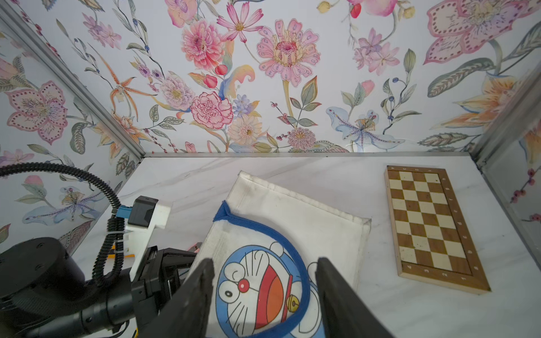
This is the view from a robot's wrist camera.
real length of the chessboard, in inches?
9.5 in
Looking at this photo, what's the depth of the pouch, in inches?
10.8 in
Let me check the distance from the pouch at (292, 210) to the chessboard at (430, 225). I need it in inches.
12.7 in
